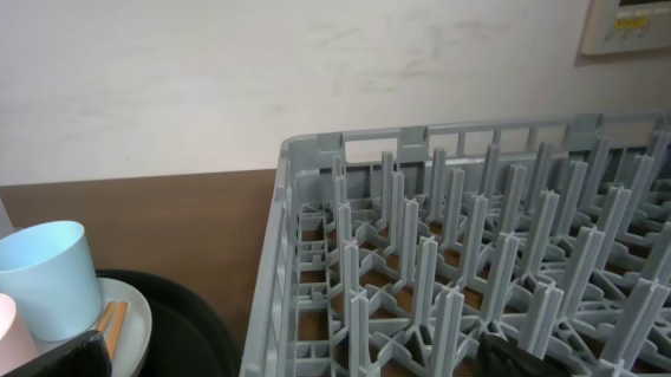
Which way must the light-blue cup move to reach the large grey plastic dishwasher rack near <406, 216>, left or right?
[A] left
[B] right
Answer:
[B] right
Please indicate whether the pale plate near <118, 291> is to the right or left of the gripper jaws in the image.
[A] left
[B] right
Answer:
[A] left
Which is it in the photo: is the pale plate near <118, 291> up or down from the large grey plastic dishwasher rack near <406, 216>?
[A] down
[B] up
Answer:
[A] down
